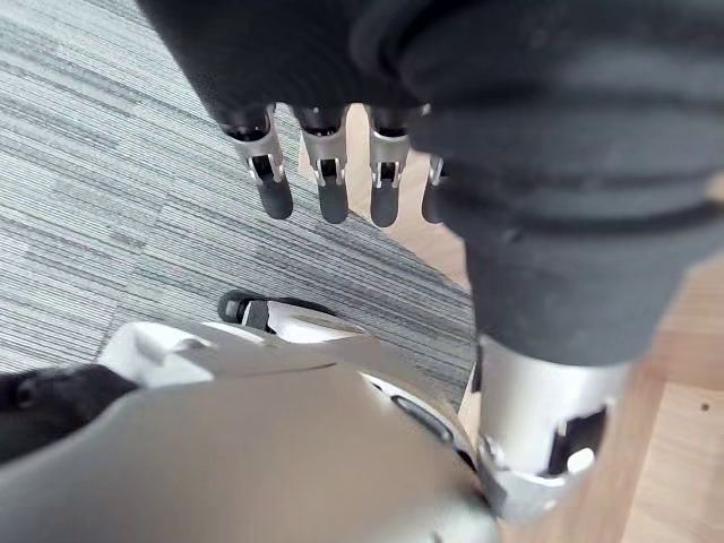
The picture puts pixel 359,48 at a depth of 0.049 meters.
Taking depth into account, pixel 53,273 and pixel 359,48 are 0.638 meters apart.
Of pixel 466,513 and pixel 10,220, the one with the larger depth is pixel 10,220.
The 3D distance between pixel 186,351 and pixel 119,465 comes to 0.041 meters.
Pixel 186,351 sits 0.089 meters from the camera.
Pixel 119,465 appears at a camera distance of 0.051 meters.
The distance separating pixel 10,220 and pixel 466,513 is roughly 0.688 meters.
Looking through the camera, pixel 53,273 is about 0.494 meters away.
